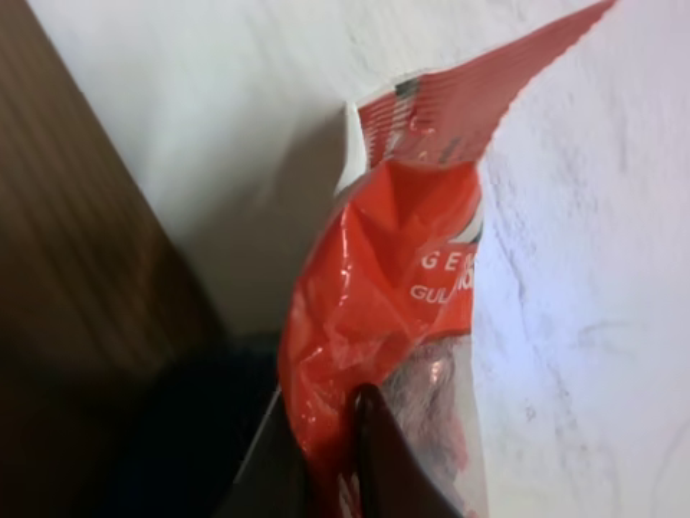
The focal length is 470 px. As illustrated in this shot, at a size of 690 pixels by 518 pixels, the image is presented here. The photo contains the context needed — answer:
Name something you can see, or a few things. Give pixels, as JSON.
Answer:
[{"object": "red bag", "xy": [400, 274]}]

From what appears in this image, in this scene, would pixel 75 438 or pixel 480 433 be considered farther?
pixel 480 433

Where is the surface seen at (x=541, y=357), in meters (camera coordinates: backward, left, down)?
(-0.203, -0.084, 0.042)

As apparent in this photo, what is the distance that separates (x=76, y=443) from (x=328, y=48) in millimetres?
159

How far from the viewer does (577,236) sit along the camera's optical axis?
17.3 cm

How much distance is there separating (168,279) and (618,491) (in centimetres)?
23.7

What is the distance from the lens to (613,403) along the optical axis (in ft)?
0.678

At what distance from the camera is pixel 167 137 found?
0.191m

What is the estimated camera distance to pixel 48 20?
175mm

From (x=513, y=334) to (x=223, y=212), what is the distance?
0.135 m

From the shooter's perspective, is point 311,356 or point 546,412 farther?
point 546,412

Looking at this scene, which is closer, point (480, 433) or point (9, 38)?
point (9, 38)

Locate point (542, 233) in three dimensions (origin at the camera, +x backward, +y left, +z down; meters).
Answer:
(-0.176, -0.073, -0.009)

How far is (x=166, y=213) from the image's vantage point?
0.692 ft

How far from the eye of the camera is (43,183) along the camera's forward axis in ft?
0.531

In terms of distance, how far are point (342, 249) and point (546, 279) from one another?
127 millimetres

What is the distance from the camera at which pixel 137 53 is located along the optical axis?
0.575 ft

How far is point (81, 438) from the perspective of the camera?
0.505ft
